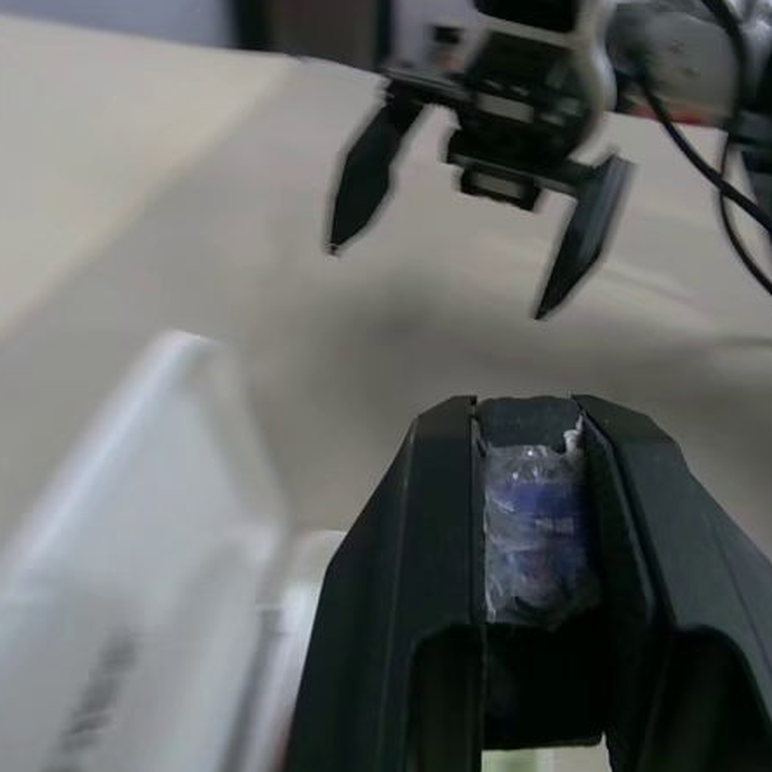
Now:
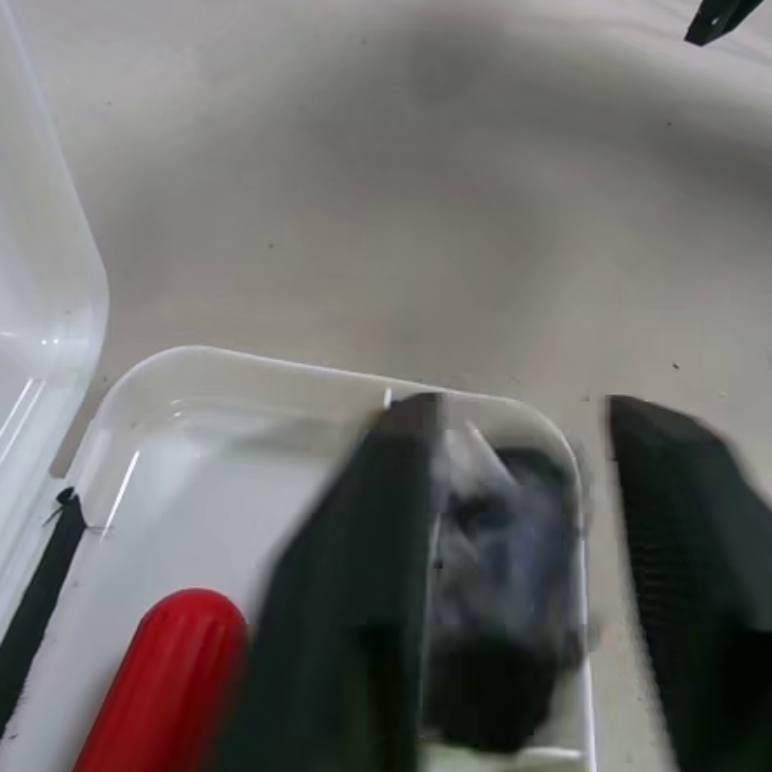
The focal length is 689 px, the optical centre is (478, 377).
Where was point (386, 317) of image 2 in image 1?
hidden
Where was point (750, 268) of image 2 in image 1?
hidden
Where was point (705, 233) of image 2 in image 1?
hidden
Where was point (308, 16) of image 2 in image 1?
[388, 309]
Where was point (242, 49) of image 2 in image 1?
[350, 336]
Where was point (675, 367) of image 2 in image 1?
hidden
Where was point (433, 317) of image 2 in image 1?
hidden
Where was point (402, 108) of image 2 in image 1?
[450, 368]
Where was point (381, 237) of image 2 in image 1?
hidden
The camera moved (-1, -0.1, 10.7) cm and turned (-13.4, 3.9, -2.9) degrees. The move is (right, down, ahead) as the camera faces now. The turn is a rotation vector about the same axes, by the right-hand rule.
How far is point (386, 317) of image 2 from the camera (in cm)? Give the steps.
Same point in image 1: hidden, so can't triangulate
Depth: about 15.3 cm
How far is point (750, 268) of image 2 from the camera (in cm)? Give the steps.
Same point in image 1: hidden, so can't triangulate
Depth: about 18.7 cm
